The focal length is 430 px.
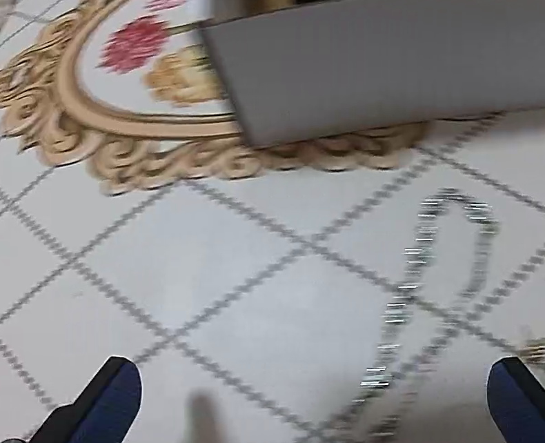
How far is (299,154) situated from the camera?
0.175 m

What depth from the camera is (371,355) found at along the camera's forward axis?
138mm

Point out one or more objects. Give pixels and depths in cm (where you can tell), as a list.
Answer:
- white cardboard box (417, 63): 13.6 cm
- silver chain (395, 312)

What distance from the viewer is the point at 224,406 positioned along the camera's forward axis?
14.1 cm

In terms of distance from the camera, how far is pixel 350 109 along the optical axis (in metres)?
0.159

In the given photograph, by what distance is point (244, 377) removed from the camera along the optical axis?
0.144 metres

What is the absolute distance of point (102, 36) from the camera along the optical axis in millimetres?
241

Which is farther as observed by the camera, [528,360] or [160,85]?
[160,85]

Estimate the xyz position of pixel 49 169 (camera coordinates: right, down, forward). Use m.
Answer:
(-0.120, -0.028, 0.204)

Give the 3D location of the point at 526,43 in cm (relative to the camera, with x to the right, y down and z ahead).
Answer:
(9.0, -6.6, 12.5)

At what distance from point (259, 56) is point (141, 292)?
0.101 m

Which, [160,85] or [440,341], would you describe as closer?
[440,341]

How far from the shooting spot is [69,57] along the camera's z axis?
24.1cm

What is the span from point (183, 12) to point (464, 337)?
230 millimetres

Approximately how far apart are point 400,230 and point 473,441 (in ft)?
0.271

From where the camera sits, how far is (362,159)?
0.552ft

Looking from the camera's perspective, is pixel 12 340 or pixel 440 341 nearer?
pixel 440 341

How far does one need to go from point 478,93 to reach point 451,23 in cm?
4.5
